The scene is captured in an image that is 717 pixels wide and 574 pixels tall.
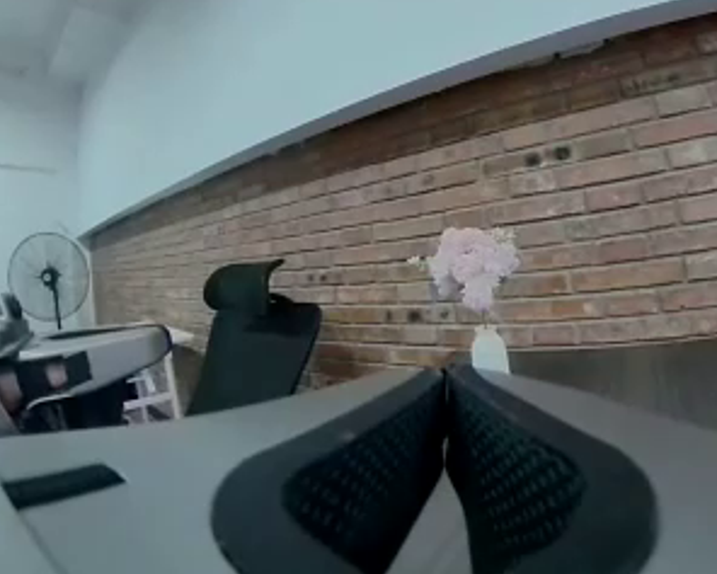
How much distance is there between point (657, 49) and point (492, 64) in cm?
37.9

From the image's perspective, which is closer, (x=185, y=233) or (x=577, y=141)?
(x=577, y=141)

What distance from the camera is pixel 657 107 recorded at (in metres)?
0.521

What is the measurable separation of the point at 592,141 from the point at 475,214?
1.082 feet

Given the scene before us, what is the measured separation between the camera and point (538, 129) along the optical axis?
0.706 meters

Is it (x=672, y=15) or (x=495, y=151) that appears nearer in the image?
(x=672, y=15)

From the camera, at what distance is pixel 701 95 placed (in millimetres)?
454

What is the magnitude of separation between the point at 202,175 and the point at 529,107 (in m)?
1.363

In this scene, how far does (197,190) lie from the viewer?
1806mm

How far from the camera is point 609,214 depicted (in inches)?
25.22

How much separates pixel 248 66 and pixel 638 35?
1.279m

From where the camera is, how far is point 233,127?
1293 mm

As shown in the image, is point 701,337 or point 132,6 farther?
point 132,6

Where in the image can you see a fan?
(52, 279)

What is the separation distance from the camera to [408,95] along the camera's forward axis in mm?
840

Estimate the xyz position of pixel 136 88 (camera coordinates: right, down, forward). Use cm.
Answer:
(-151.0, -117.1, 207.7)

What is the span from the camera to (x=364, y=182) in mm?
1074

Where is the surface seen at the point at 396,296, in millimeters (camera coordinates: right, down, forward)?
(104, 29, 1056)
